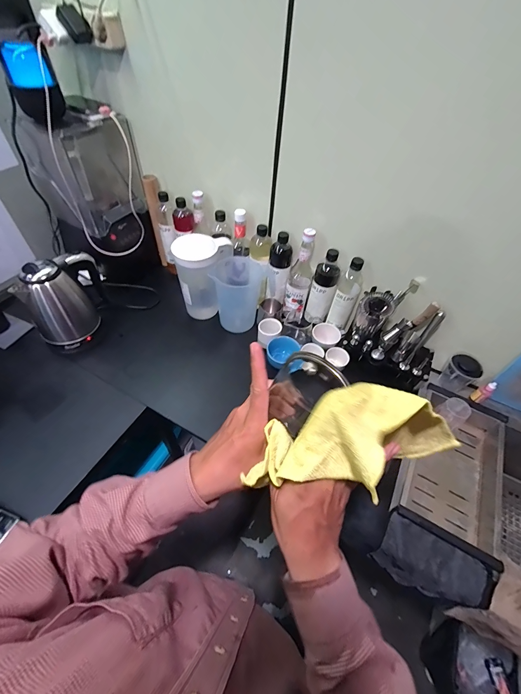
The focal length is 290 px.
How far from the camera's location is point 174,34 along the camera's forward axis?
67.4 centimetres

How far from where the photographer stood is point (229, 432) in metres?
0.33

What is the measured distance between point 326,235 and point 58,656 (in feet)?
2.71

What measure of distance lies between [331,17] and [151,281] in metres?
0.81

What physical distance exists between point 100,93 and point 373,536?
1.32 m

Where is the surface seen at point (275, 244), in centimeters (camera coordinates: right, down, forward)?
(4.0, -28.3, 81.2)

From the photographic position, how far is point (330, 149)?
66.2cm

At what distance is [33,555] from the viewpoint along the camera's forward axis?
11.46 inches

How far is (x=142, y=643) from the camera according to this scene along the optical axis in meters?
0.24

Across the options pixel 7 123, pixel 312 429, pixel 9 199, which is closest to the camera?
pixel 312 429

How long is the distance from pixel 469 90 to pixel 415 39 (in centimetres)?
14.6

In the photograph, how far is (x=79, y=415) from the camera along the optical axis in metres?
0.72

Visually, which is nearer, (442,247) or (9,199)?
(442,247)

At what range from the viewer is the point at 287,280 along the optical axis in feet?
2.84

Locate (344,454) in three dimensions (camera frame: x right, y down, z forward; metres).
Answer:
(0.078, 0.100, 0.272)

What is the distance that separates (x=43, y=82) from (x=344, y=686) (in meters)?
1.12

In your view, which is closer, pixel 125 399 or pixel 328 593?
pixel 328 593

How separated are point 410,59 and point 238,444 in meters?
0.78

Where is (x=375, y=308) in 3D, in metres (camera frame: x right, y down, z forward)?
(0.298, -0.100, 0.760)

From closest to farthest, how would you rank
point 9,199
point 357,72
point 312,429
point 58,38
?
point 312,429 < point 357,72 < point 58,38 < point 9,199

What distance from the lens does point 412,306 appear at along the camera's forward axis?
0.81 m

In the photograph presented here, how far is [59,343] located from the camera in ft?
2.58

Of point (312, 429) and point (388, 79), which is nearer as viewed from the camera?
point (312, 429)
